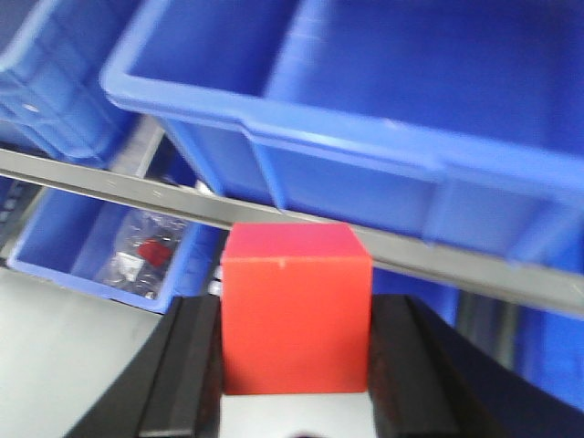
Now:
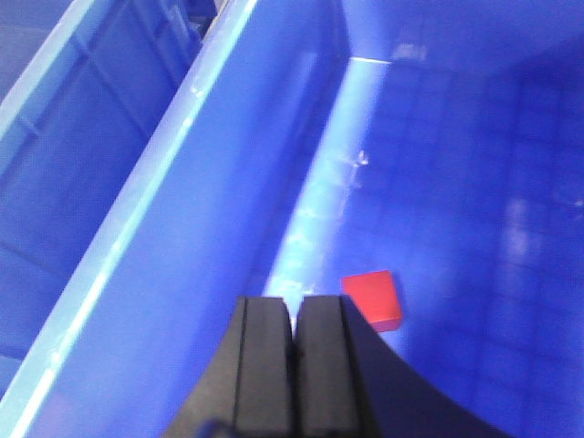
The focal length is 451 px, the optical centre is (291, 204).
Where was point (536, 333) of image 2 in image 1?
[456, 69]
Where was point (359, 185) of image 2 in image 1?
out of view
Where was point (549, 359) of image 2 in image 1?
[463, 81]
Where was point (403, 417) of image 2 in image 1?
on the gripper
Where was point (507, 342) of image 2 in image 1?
[437, 75]
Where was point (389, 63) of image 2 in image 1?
out of view
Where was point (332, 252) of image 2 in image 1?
[322, 39]
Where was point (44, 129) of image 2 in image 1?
out of view
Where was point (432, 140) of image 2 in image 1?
out of view
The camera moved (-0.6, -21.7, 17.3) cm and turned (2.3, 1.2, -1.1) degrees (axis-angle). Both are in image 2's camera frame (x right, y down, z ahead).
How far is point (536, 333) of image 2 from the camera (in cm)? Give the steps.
Same point in image 1: (456, 69)
Lens distortion: small
Without the rotation = (456, 69) rotated by (-2.3, -1.2, 1.1) degrees = (446, 92)
Disparity in y = 92 - 333 = -241 px
Pixels from centre = 92 - 204 = -112 px
Depth = (focal length * move down - pixels from centre * move ahead) / disparity = (451 * (-21.7) - (-112) * 17.3) / (-241) = (-9786.7 - (-1937.6)) / (-241) = -7849.1 / (-241) = 32.6 cm
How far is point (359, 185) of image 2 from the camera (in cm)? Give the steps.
Same point in image 1: out of view, so can't triangulate
Estimated depth ~ 40.7 cm
